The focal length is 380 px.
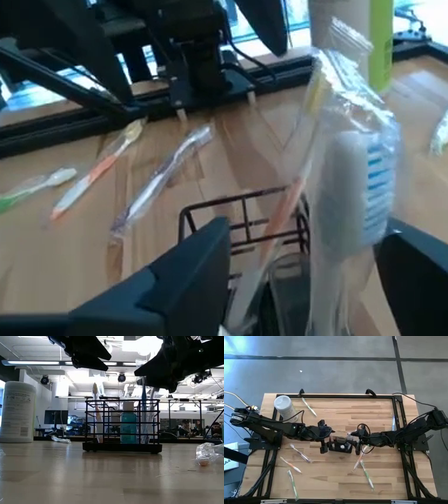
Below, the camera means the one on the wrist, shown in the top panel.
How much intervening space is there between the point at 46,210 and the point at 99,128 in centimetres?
16.9

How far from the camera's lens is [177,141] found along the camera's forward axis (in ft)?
1.682

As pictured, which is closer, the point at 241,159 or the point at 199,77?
the point at 241,159

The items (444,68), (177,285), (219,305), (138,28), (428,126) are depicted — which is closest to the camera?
(177,285)

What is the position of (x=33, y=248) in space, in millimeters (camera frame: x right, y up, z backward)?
(-182, -78, -393)

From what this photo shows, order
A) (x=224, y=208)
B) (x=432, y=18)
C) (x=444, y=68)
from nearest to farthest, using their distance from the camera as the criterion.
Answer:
1. (x=224, y=208)
2. (x=444, y=68)
3. (x=432, y=18)

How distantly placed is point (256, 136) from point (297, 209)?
0.901 ft

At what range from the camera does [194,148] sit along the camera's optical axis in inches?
19.29

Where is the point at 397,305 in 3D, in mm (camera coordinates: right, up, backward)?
(41, -33, -86)

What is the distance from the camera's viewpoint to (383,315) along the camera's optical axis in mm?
251

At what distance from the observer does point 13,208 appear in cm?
46.0

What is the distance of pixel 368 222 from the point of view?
0.094m

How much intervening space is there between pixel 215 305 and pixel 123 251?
292 mm

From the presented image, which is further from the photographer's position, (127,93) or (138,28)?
(138,28)

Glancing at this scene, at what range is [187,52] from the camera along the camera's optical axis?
21.53 inches

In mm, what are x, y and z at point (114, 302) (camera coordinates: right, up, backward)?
(-17, -21, -63)

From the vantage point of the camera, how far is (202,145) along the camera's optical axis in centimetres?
49.2

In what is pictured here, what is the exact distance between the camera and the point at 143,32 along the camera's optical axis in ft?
2.896

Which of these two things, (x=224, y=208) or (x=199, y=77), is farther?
(x=199, y=77)

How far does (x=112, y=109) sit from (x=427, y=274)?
1.783 ft

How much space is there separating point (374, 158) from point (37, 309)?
0.323 m

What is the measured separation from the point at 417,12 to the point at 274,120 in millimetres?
3527

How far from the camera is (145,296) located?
0.210 feet
